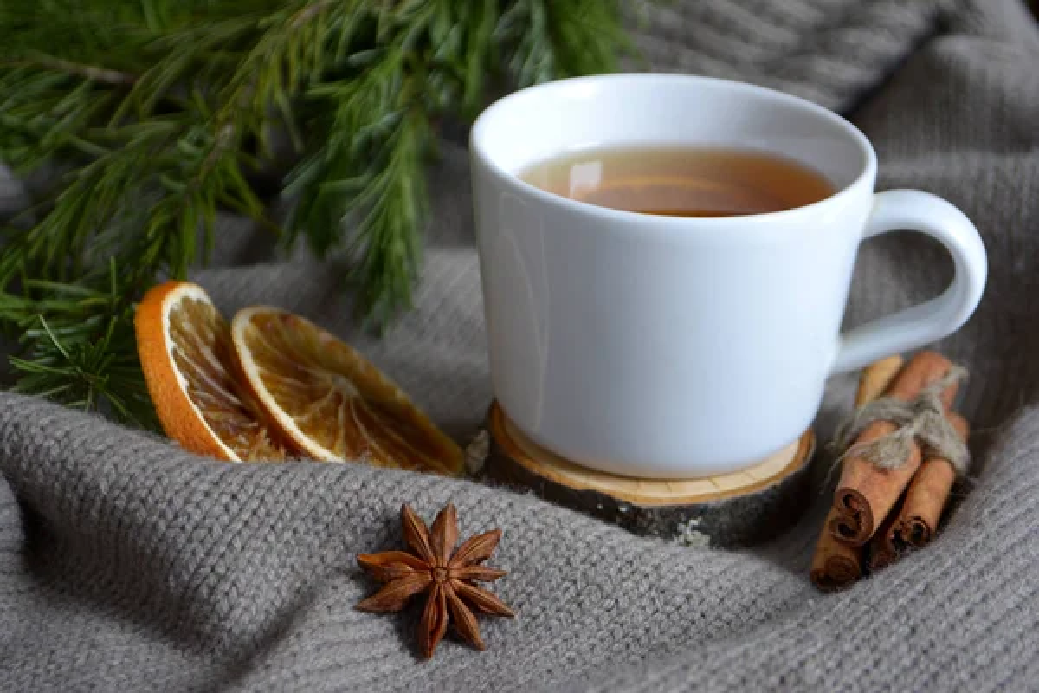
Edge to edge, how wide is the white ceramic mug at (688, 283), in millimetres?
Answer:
82 millimetres
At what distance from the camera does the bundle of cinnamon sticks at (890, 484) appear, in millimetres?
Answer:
365 millimetres
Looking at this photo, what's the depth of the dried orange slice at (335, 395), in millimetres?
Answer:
399 millimetres
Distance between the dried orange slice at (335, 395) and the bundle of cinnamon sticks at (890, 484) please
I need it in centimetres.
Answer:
12.7 centimetres
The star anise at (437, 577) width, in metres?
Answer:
0.032 metres
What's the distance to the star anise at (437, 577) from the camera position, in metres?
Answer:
0.332 metres
